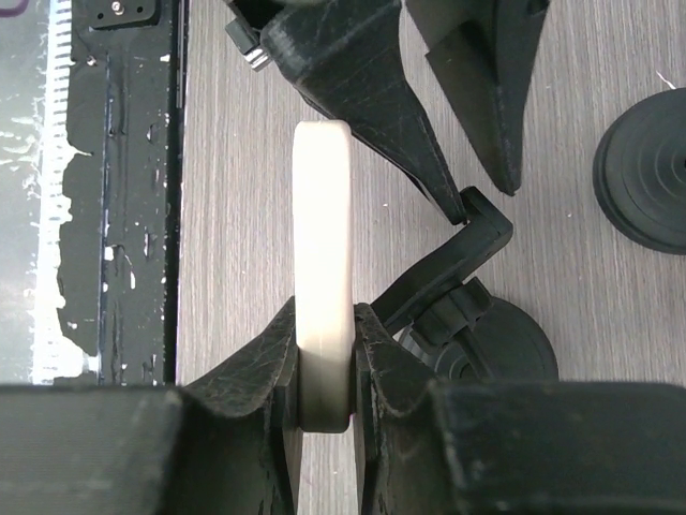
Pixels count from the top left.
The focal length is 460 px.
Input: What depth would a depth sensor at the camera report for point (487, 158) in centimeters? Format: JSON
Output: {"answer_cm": 16.3}
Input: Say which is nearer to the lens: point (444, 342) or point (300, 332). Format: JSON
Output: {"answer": "point (300, 332)"}
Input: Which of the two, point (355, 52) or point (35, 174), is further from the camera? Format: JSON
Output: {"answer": "point (35, 174)"}
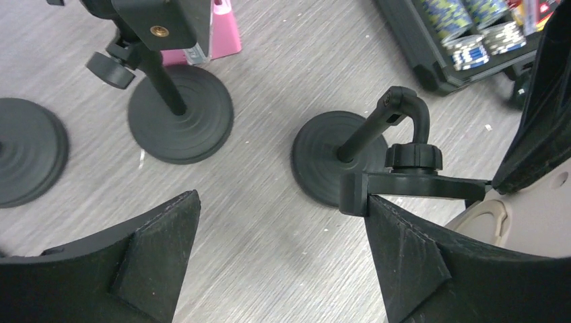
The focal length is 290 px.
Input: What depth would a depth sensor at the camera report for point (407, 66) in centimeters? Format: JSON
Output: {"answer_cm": 37.4}
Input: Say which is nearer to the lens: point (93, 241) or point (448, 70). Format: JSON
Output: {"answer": "point (93, 241)"}
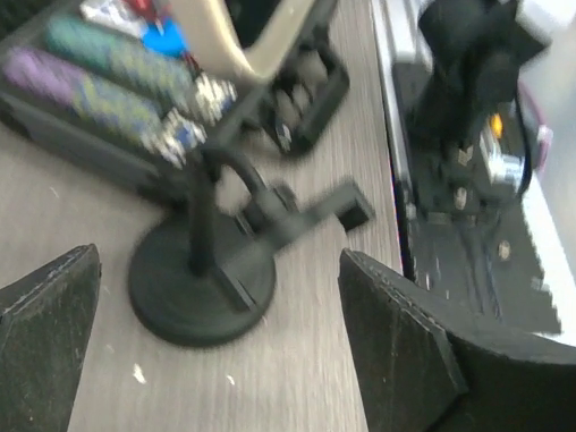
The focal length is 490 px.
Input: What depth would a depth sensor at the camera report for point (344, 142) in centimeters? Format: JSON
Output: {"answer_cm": 47.3}
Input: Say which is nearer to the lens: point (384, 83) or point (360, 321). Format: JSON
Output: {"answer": "point (360, 321)"}
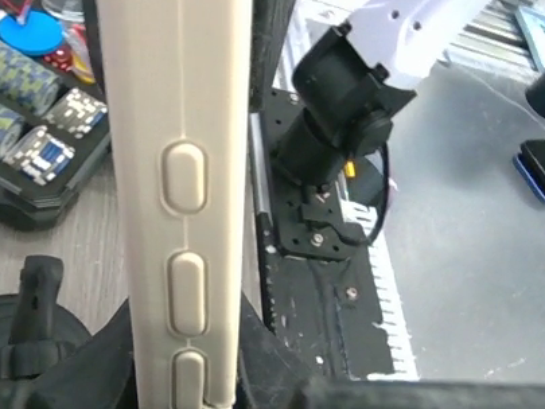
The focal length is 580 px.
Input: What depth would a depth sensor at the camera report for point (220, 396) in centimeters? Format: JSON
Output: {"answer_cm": 7.6}
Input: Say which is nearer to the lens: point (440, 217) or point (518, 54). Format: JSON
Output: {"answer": "point (440, 217)"}
